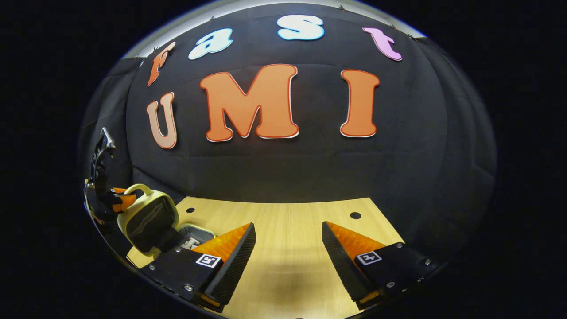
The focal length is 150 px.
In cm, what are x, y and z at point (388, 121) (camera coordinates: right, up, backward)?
(43.7, 20.3, -45.4)

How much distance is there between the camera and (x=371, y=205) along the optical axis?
0.606 meters

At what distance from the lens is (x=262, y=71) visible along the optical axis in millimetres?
390

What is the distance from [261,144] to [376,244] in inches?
19.93

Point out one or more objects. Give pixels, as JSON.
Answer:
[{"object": "lid", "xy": [149, 221]}]

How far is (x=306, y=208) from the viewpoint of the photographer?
2.165 ft

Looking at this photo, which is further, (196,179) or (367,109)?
(196,179)

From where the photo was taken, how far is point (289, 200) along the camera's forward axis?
2.234 ft

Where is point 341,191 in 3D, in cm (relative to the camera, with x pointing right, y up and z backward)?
(27.5, -14.9, -63.8)

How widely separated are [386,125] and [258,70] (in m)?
0.551

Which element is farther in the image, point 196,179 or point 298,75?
point 196,179

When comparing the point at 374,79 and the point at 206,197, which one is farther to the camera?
the point at 206,197

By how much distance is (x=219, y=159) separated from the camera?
1.880ft

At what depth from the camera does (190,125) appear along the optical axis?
0.491 meters

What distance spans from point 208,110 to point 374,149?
70.1 centimetres

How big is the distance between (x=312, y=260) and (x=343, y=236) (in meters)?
0.386

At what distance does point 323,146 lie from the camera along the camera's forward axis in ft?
1.733

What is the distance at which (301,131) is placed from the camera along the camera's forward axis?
50.2cm
